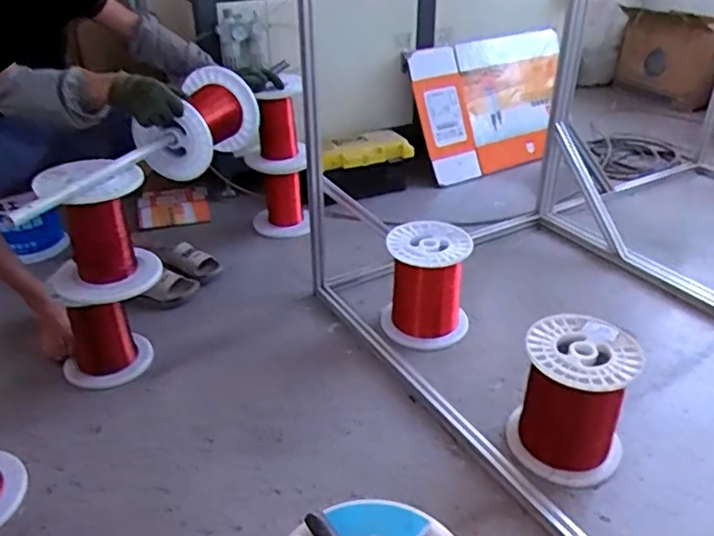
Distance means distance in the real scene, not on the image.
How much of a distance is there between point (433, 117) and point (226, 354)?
112.4 centimetres

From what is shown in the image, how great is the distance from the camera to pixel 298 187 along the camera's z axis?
189.3 cm

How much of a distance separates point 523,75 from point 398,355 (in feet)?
4.562

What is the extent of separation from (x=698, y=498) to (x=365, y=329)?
2.500 feet

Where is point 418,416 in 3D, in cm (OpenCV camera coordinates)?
(12.5, 30.0, 123.4)

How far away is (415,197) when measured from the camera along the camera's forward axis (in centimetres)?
215.1

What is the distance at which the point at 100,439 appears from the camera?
121.7 cm

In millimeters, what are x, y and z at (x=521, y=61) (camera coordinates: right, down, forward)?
(625, -785, 2312)

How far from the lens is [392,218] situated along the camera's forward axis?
216.6 cm

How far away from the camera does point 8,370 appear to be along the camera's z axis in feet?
4.549

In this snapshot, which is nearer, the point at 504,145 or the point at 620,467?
the point at 620,467

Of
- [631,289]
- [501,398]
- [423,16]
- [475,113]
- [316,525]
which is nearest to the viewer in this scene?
[316,525]

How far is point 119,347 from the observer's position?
1313mm

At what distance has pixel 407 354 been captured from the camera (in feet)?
4.669

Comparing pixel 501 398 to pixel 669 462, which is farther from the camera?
pixel 501 398

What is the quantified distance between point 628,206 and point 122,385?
1573 mm

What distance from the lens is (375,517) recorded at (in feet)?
1.777

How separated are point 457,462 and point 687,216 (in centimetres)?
126.7

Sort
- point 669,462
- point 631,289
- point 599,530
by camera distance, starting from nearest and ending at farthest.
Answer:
point 599,530 → point 669,462 → point 631,289

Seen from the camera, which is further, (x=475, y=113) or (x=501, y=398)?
(x=475, y=113)

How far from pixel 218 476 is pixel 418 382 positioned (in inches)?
18.27

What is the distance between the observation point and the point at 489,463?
1.137 metres

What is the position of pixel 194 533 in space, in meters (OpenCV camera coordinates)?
(-0.271, 0.443, 1.018)
